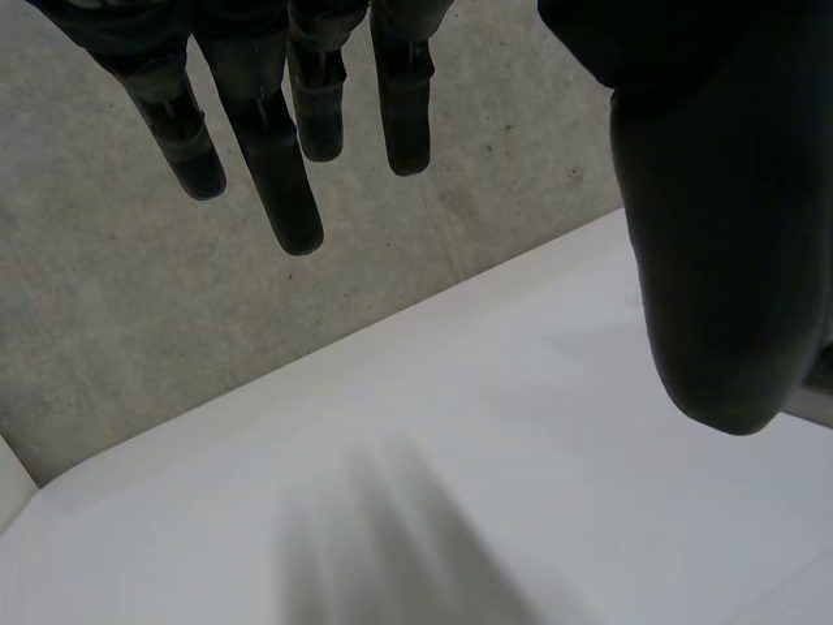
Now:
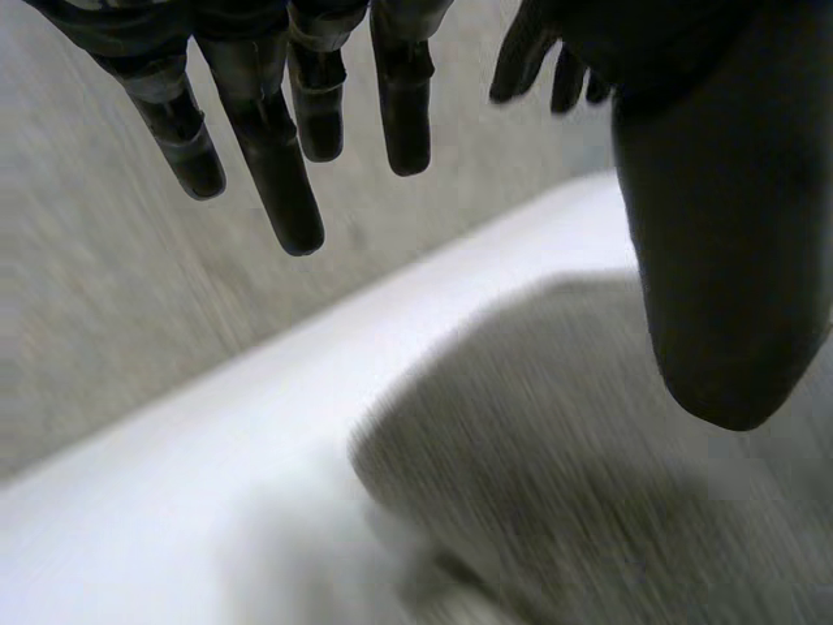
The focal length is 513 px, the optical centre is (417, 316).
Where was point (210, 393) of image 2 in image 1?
[449, 306]
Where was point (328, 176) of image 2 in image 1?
[553, 116]
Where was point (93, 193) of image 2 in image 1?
[361, 129]
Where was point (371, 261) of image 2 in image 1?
[585, 200]
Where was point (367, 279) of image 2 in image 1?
[580, 218]
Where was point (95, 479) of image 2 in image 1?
[372, 361]
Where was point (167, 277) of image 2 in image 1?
[411, 205]
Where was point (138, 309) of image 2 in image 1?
[388, 231]
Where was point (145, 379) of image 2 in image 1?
[388, 292]
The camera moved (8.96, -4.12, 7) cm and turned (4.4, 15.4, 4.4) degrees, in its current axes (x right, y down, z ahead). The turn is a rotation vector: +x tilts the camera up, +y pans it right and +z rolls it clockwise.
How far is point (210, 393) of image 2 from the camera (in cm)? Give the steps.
Match in image 1: (449, 306)
Lens distortion: small
Without the rotation = (449, 306) rotated by (-4.4, -15.4, -4.4) degrees = (310, 349)
Disparity in x = 310 - 210 = 100 px
Pixels from centre = 310 - 417 = -107 px
Depth = (focal length × move right - pixels from centre × move ahead) / disparity = (513 × 8.96 - (-107) × 7) / 100 = (4596.48 - (-749)) / 100 = 5345.48 / 100 = 53.5 cm
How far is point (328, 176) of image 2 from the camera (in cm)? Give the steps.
Match in image 1: (553, 116)
Lens distortion: small
Without the rotation = (553, 116) rotated by (-4.4, -15.4, -4.4) degrees = (397, 161)
Disparity in x = 397 - 328 = 69 px
Pixels from centre = 397 - 417 = -20 px
Depth = (focal length × move right - pixels from centre × move ahead) / disparity = (513 × 8.96 - (-20) × 7) / 69 = (4596.48 - (-140)) / 69 = 4736.48 / 69 = 68.6 cm
